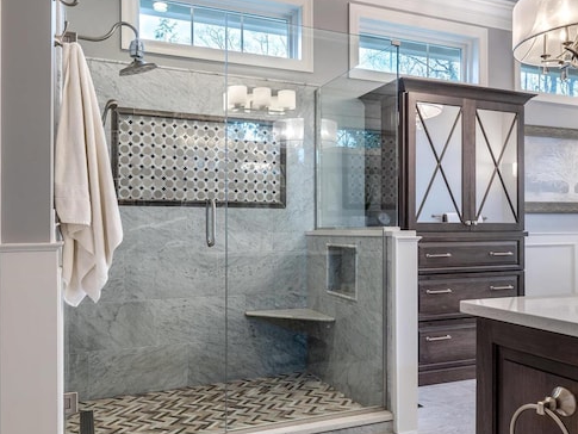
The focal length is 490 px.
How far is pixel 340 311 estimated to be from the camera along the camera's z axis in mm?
3095

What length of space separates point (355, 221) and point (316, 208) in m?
0.45

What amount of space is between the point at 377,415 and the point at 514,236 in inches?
70.5

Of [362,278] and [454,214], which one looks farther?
[454,214]

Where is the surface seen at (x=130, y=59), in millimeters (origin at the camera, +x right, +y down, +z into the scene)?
(-972, -968, 3054)

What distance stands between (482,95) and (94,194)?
284cm

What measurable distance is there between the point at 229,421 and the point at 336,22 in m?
2.77

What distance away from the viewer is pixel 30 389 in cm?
144

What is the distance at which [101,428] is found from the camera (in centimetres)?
244

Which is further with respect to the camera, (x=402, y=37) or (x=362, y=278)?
(x=402, y=37)

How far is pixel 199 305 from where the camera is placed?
328 centimetres

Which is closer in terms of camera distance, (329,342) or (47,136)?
(47,136)

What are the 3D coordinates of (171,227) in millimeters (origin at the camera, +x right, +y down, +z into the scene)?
(-767, 67, 3213)

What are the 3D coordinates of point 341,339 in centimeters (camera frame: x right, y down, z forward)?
(33, 76, 304)

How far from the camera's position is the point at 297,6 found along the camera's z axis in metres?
3.50

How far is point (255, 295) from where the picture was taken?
346cm

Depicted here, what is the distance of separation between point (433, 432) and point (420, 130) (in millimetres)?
1897

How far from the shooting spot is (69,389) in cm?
271

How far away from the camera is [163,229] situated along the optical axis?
10.5 ft

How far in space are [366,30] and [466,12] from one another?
2.96ft

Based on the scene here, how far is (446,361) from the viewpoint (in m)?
3.31

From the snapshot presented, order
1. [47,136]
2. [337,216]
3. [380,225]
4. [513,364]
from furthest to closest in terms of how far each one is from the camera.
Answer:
[337,216] → [380,225] → [47,136] → [513,364]

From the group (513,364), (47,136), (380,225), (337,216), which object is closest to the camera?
(513,364)
